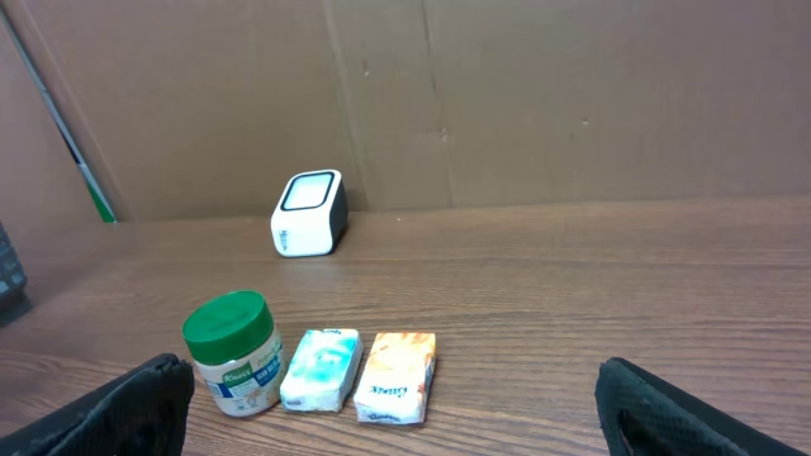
Where's the jar near x=232, y=337 relative to the claw, left or right? -> Left.
If the hand keeps moving straight where it points, how far until the fingertips are level with the jar near x=232, y=337? -> About 17.1 cm.
Left or right: which way must the jaws travel to line up with the white-and-teal tissue pack near x=317, y=385? -> Left.
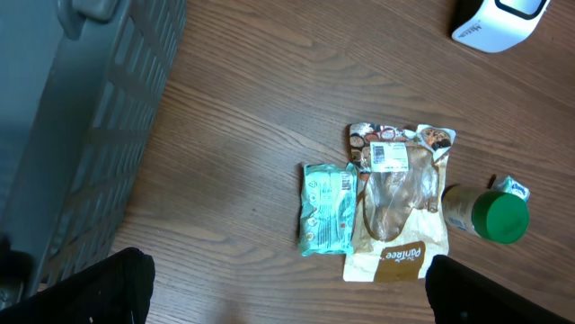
Where's the pale green packet near x=330, y=180 relative to the claw, left or right? -> Right.
If the hand keeps moving straight where it points, how far until the fingertips are level with the pale green packet near x=330, y=180? -> About 26.2 cm.
